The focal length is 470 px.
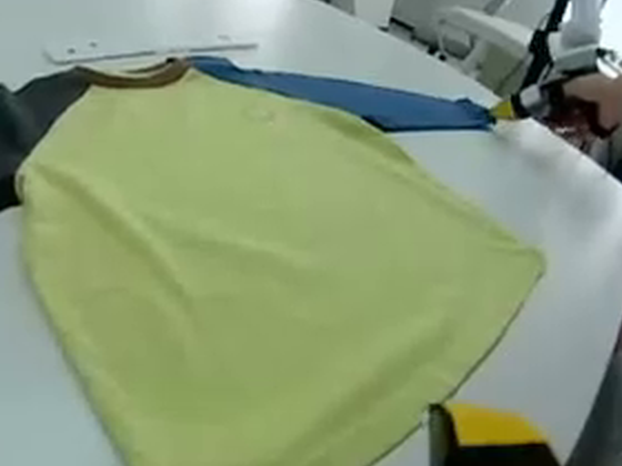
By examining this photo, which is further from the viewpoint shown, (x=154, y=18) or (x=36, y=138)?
(x=154, y=18)

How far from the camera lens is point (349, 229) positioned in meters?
0.344

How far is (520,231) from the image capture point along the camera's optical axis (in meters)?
0.438

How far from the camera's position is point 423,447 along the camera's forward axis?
0.739 feet

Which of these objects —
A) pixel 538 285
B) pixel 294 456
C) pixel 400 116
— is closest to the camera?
pixel 294 456

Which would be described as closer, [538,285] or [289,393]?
[289,393]

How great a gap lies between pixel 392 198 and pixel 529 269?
143mm

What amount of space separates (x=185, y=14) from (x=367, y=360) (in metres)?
0.640

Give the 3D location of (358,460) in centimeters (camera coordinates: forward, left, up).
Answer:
(20.8, -2.8, -10.9)

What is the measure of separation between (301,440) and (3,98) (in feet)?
1.159

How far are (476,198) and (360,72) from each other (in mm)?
304

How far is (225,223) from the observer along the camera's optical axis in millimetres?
307

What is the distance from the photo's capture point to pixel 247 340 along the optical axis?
9.48 inches

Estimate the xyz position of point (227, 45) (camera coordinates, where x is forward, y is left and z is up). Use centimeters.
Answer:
(60.0, 10.6, 25.8)

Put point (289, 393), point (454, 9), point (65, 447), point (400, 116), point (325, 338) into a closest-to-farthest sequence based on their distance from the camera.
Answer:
point (65, 447)
point (289, 393)
point (325, 338)
point (400, 116)
point (454, 9)

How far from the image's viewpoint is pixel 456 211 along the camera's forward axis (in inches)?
16.43

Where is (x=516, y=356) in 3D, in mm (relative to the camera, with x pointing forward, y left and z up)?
(300, -148, -85)

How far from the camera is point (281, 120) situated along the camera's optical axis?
1.457 ft

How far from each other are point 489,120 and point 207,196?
1.628ft

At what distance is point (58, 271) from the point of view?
9.09 inches

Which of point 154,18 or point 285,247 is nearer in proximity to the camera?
point 285,247

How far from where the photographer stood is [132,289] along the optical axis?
0.239 m

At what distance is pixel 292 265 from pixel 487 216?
0.229 metres
